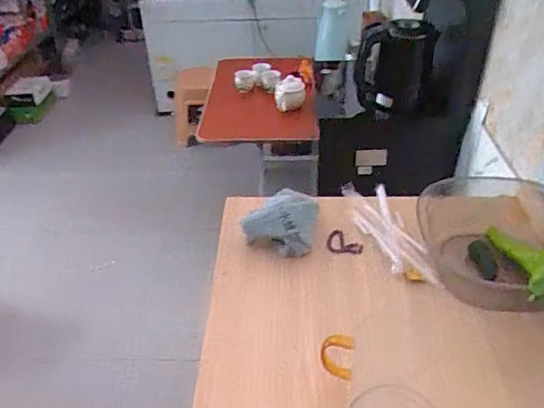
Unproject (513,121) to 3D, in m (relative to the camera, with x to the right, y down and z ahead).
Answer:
(0.447, -0.152, 0.912)

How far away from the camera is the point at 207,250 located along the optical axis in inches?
78.27

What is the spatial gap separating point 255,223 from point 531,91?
55.5 centimetres

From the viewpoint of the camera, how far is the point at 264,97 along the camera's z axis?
78.96 inches

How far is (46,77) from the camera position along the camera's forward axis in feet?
8.112

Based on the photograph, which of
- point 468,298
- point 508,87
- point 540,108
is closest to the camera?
point 468,298

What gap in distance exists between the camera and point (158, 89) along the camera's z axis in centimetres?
253.4

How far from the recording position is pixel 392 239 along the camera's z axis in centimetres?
71.0

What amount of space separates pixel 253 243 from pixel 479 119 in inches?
25.14

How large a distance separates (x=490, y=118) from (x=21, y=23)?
226.5cm

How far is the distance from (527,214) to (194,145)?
1.784 metres

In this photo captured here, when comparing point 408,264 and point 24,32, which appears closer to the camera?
point 408,264

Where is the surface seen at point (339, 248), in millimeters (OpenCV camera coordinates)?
(100, 66, 728)

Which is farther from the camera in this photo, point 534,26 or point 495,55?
point 495,55

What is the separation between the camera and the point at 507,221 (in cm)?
79.9

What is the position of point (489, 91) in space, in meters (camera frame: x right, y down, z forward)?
(0.450, -0.233, 1.019)

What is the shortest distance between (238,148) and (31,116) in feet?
3.322

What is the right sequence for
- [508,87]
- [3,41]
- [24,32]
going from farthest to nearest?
[24,32], [3,41], [508,87]

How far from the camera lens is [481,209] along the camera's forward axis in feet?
2.655

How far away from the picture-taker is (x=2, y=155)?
2.269 m

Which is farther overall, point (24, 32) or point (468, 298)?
point (24, 32)

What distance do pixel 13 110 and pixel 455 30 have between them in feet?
6.629

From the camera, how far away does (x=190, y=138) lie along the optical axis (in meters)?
2.423
